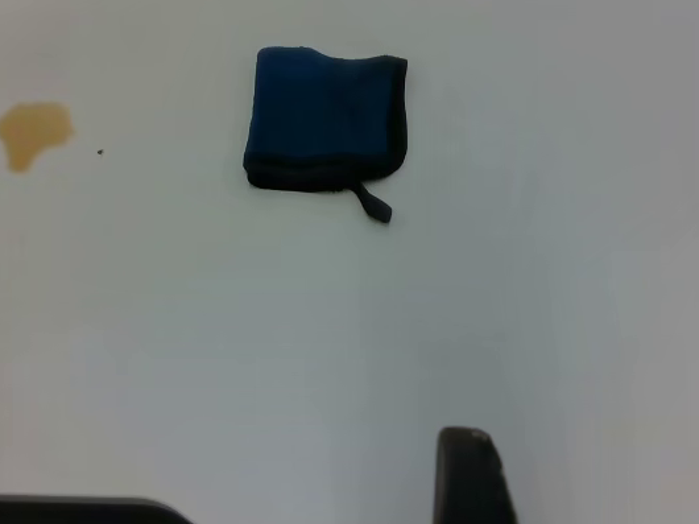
will need to grip the stain, how wide is it
Round it.
Answer: Approx. 0.05 metres
Distance of the rag seen at (323, 135) relative to the stain seen at (30, 135)? Round it.
Answer: Approx. 0.21 metres
